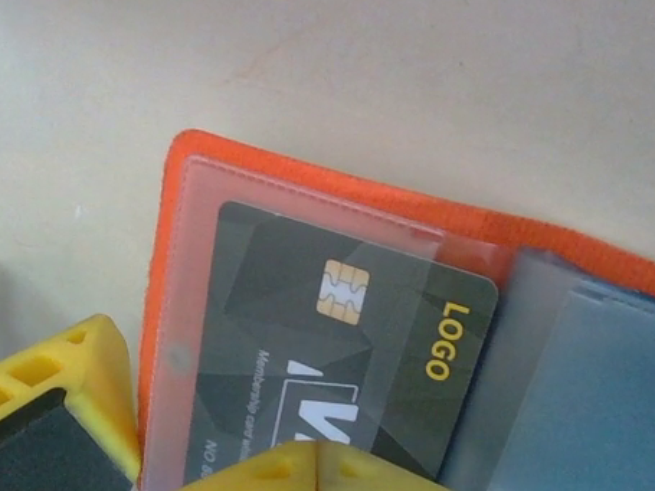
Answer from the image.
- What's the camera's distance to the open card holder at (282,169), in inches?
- about 4.6 inches
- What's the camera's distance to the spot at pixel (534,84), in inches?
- about 3.8 inches
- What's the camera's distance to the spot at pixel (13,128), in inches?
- about 8.0 inches
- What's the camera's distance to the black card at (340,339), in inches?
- about 4.3 inches
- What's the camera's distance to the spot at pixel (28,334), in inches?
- about 8.7 inches
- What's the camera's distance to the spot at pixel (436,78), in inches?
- about 4.2 inches
